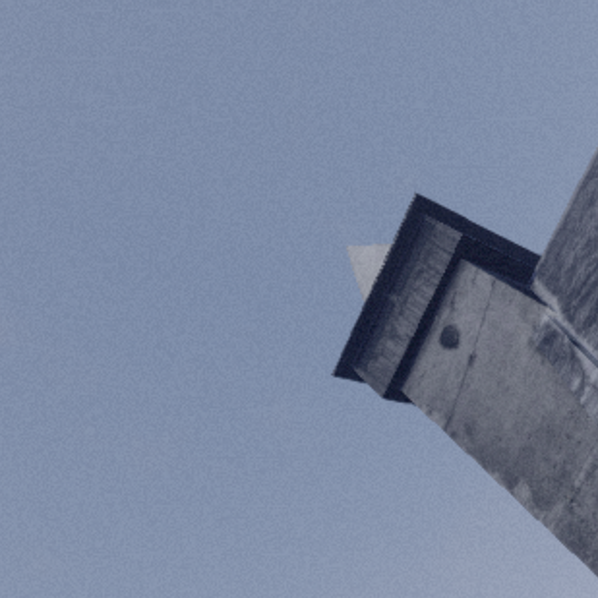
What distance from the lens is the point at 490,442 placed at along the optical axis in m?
10.4

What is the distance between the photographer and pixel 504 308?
36.0 feet

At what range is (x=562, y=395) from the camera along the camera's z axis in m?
9.40

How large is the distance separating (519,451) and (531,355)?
5.55ft

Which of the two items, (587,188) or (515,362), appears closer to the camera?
(515,362)

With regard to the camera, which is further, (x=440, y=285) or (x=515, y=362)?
(x=440, y=285)

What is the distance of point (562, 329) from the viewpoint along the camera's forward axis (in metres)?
8.98

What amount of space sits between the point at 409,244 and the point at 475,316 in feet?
8.63

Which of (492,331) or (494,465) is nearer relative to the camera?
(494,465)

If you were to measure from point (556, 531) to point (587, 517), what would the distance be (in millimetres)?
613

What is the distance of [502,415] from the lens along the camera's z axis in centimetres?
1037

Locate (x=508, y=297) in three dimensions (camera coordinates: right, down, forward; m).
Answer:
(4.00, -0.01, 10.96)

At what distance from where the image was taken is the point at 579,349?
7.86 metres

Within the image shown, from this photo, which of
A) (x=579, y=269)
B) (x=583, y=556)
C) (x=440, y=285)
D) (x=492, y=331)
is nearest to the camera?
(x=583, y=556)

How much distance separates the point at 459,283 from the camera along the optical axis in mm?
12152

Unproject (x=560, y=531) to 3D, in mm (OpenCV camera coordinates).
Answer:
(4205, 3654, 8767)

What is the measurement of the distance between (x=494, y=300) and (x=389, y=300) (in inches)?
112

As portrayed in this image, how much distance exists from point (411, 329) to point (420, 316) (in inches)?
14.4

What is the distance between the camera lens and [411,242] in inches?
531

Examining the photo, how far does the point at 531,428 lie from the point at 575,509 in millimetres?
1579

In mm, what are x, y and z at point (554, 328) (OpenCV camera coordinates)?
(4156, 467, 9231)

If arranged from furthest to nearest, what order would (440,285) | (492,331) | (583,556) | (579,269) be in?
(440,285) → (492,331) → (579,269) → (583,556)

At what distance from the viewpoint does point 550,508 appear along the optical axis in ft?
29.6
